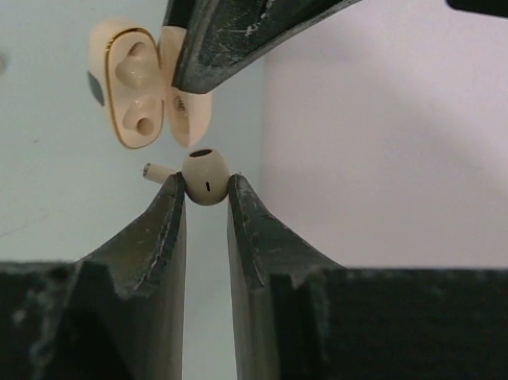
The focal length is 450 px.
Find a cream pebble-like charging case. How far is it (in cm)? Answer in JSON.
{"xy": [133, 61], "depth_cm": 17.2}
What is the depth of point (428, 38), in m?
0.52
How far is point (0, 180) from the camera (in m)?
0.35
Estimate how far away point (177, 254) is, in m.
0.09
